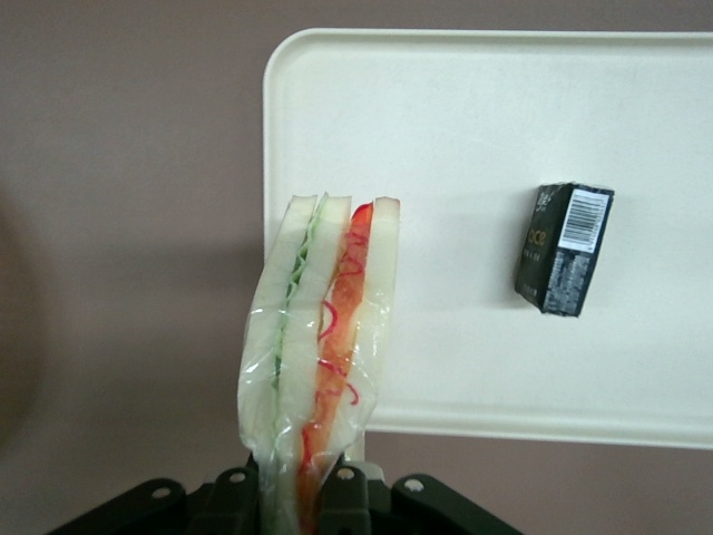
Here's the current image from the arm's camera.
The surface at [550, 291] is 2.3 inches above the table.
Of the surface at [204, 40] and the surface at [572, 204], the surface at [204, 40] is lower.
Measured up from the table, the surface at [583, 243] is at 2.3 inches.
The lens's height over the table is 11.9 inches.
